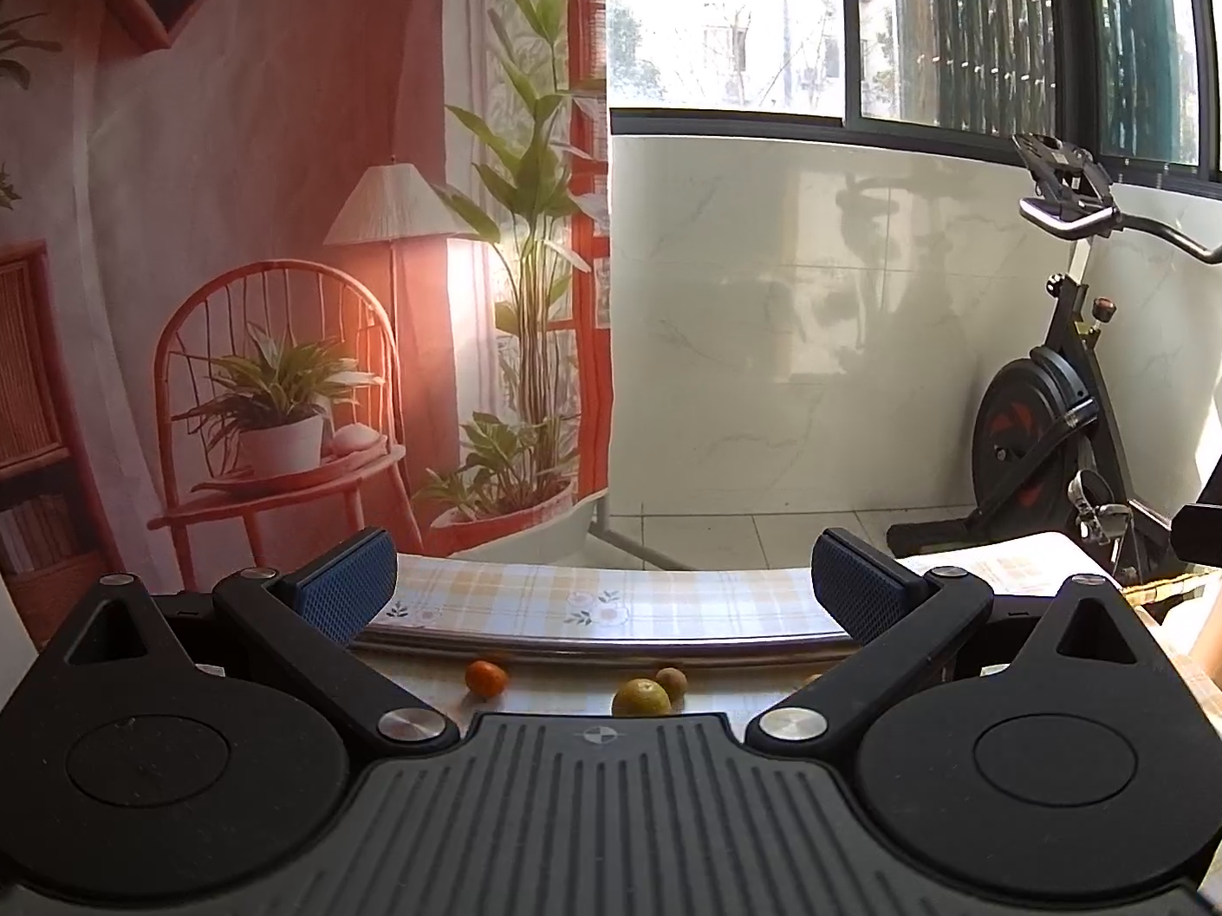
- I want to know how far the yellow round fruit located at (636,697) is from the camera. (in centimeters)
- 46 cm.
